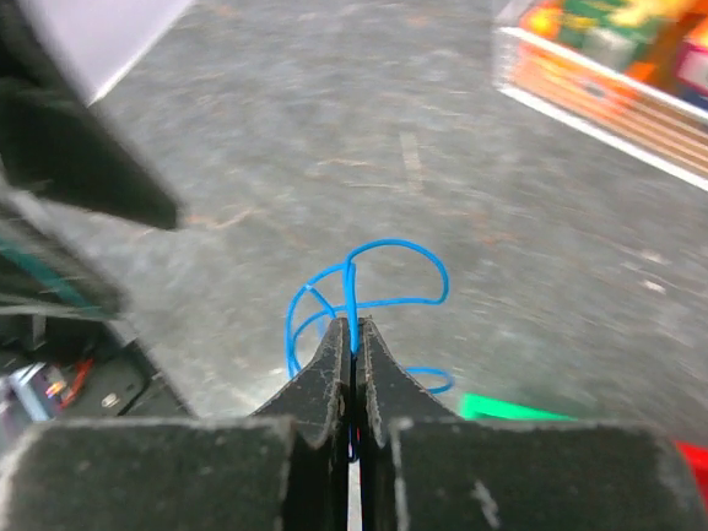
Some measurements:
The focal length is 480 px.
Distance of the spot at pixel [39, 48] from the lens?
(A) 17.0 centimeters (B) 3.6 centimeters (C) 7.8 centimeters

(A)

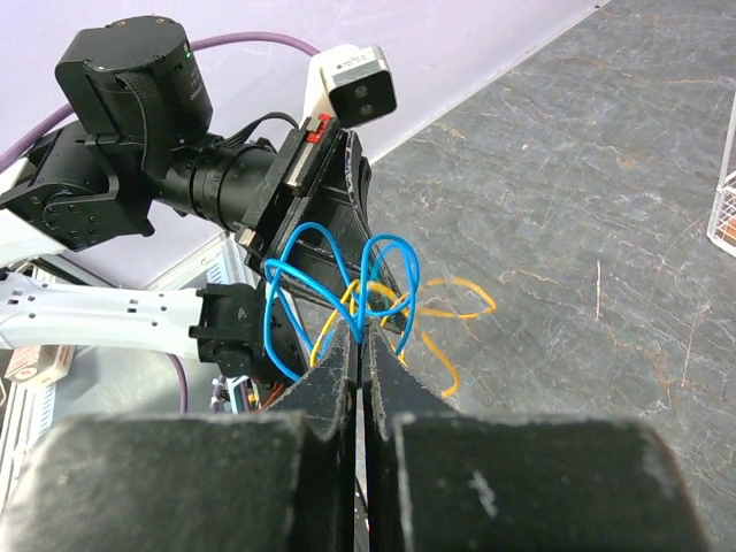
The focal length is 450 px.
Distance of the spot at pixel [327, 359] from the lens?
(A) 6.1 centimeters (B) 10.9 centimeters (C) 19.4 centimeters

(B)

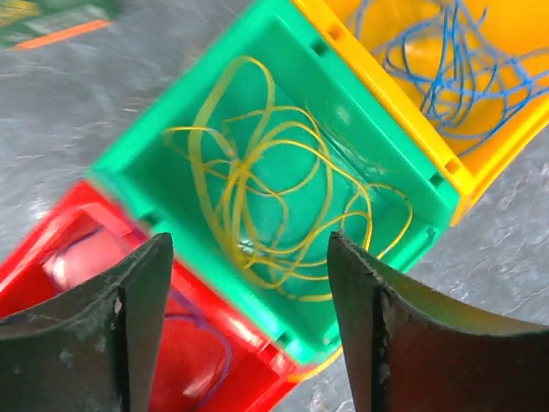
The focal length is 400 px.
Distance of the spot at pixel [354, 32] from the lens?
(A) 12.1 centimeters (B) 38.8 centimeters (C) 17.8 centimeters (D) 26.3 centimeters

(D)

